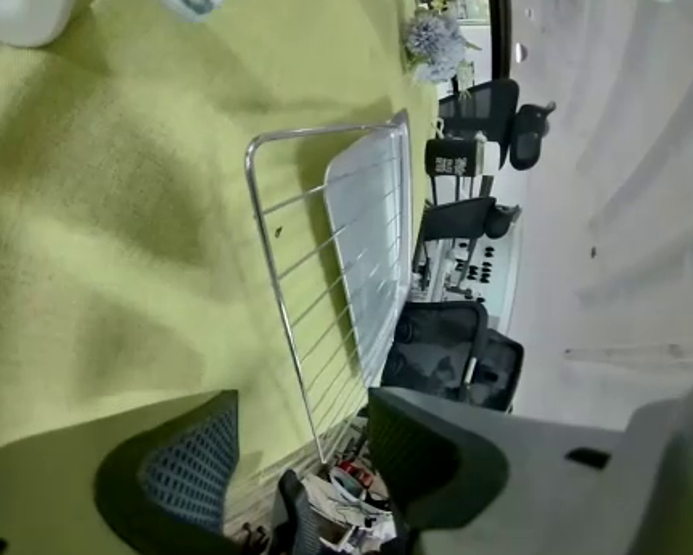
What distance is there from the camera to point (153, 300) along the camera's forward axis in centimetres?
7.3

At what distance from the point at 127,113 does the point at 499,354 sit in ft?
3.44

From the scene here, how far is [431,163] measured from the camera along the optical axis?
1.650 feet

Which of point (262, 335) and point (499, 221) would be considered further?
point (499, 221)

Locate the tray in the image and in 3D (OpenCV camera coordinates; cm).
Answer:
(375, 217), at (3.3, -6.6, 27.2)

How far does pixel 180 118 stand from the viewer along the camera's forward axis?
0.07m

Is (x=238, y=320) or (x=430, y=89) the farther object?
(x=430, y=89)

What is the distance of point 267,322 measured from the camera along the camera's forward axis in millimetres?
139

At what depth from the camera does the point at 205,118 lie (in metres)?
0.07

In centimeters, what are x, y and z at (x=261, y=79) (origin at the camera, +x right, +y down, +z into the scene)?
(-3.8, -9.7, 9.3)

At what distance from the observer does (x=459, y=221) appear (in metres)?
1.42

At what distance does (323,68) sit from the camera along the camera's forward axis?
135mm

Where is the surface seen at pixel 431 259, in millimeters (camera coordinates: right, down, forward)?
(671, -136, 1909)

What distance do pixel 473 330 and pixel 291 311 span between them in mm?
913

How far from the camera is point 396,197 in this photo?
12.99 inches

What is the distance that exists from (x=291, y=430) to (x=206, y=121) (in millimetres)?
239

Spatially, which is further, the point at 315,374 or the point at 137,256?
the point at 315,374

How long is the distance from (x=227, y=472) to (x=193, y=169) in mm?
121
